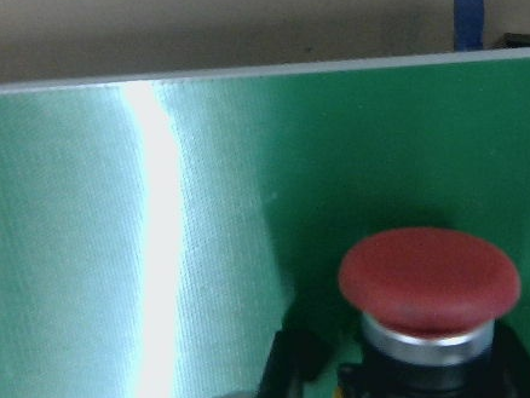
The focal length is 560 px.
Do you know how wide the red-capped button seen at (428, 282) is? 3.9 cm.
